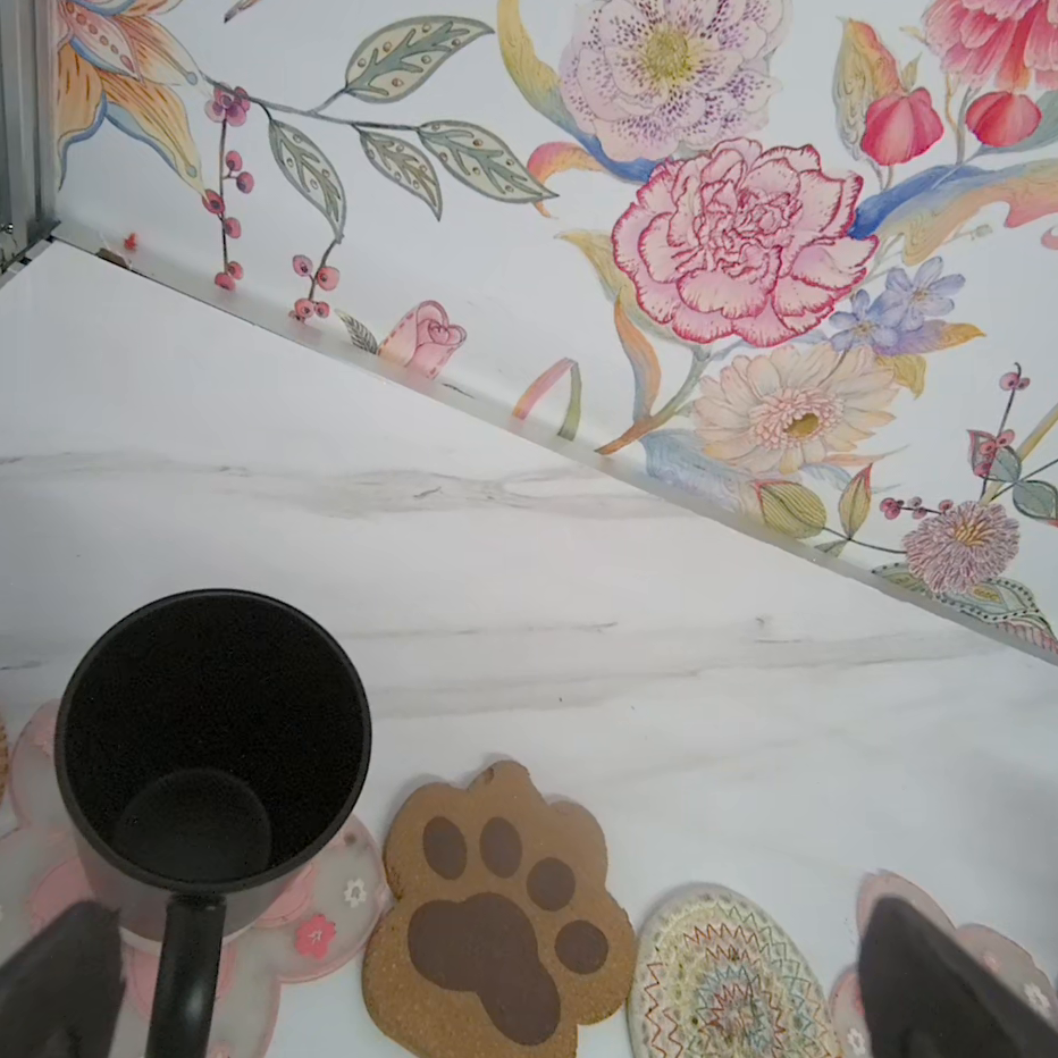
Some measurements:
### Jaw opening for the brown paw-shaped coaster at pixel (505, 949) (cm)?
11.2cm

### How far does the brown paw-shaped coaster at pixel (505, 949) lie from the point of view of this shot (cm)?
31.2cm

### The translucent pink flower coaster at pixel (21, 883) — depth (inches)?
10.6in

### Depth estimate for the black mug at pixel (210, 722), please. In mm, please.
286mm

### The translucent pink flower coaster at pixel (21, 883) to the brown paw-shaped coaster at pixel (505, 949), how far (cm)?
18.2cm

